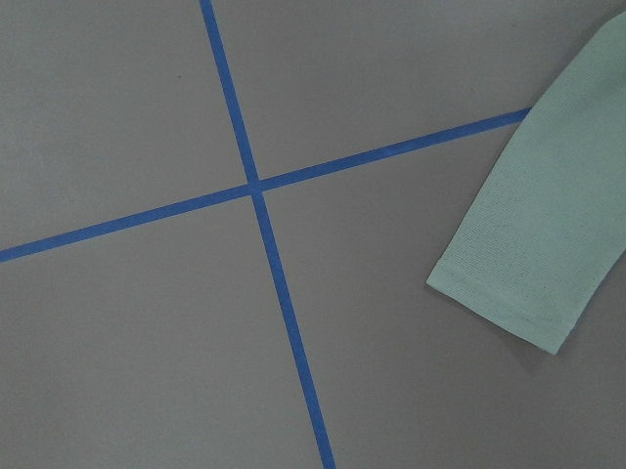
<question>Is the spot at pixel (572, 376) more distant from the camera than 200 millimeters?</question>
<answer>Yes</answer>
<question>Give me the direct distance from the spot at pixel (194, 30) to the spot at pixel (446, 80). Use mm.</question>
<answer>224</answer>
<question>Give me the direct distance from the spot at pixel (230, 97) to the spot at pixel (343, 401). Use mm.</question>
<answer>275</answer>
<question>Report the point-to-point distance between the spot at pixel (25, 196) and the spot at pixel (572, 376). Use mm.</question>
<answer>485</answer>
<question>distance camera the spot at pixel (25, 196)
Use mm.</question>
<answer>389</answer>
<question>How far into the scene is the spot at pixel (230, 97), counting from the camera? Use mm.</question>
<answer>393</answer>
